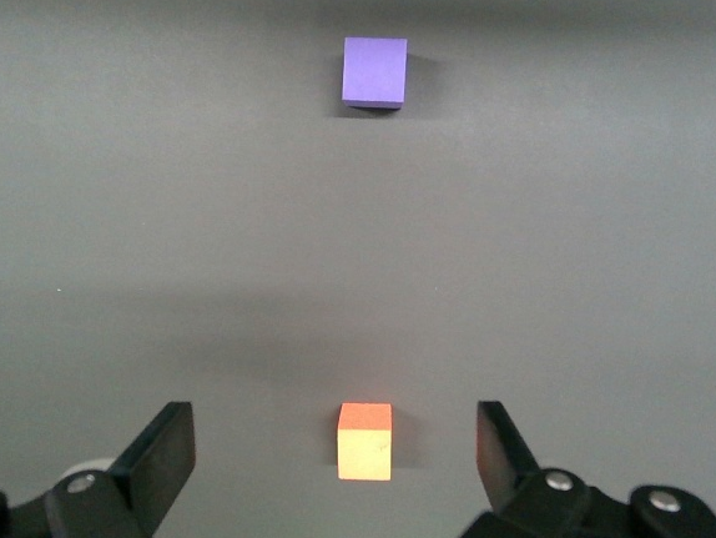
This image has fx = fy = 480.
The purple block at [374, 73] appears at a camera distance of 18.6 inches.
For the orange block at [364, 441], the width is 2.5 inches.
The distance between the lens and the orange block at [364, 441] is 21.5 inches.
